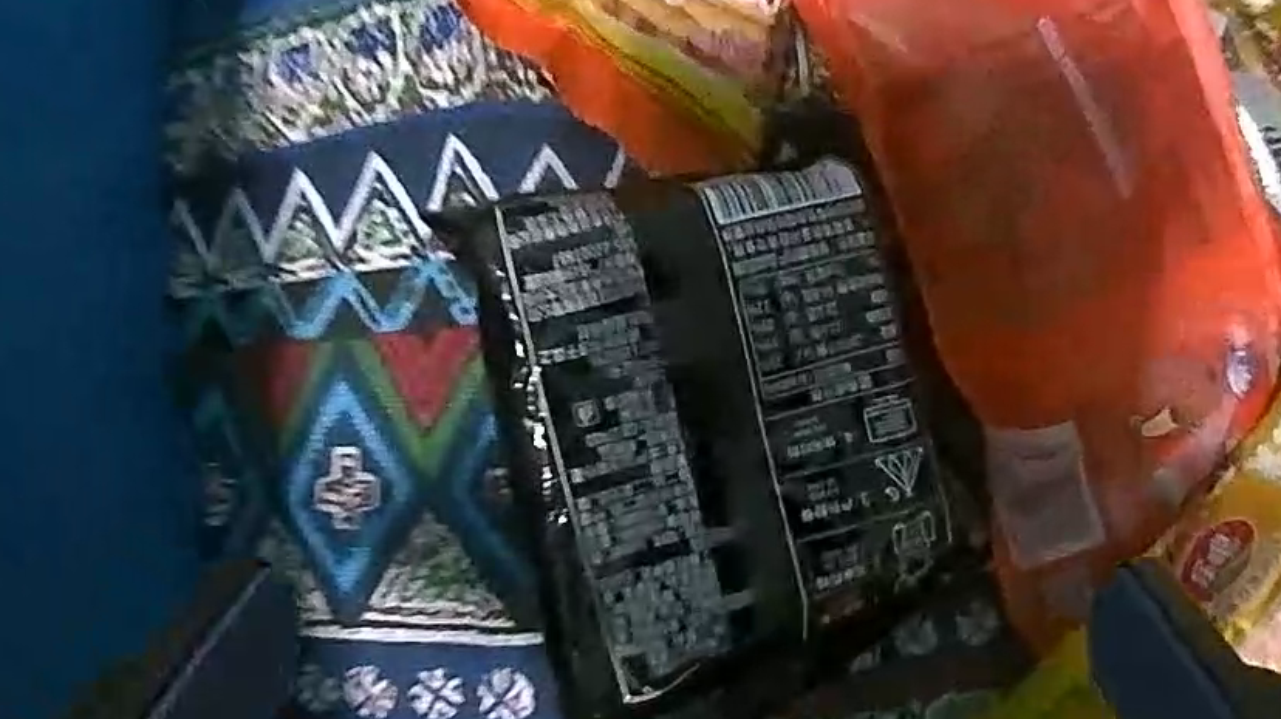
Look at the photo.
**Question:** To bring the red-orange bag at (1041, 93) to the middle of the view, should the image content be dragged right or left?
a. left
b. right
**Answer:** a

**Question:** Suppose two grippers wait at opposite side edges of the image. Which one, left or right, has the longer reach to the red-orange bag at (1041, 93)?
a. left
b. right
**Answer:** a

